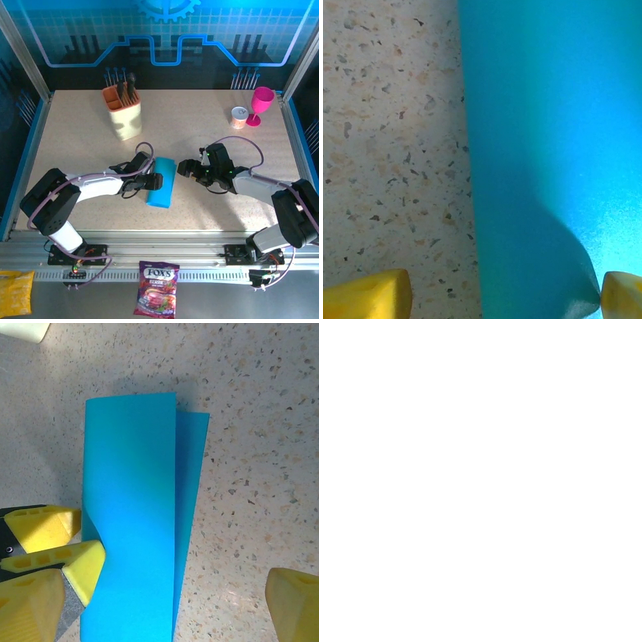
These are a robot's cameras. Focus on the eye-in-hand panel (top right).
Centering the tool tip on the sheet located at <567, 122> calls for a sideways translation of 1.7 centimeters right.
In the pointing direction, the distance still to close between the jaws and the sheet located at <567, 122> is 1.9 centimeters.
